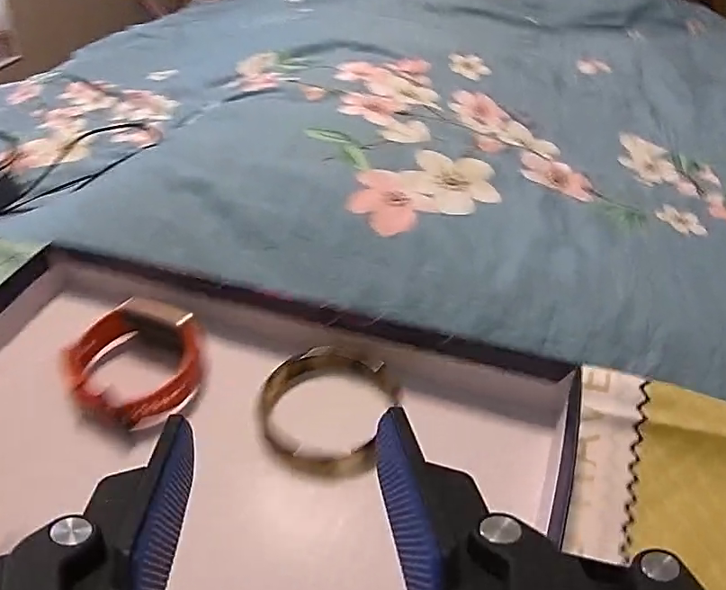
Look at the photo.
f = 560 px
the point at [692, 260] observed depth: 45.4 cm
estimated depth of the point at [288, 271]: 44.9 cm
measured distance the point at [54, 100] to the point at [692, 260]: 103.3 cm
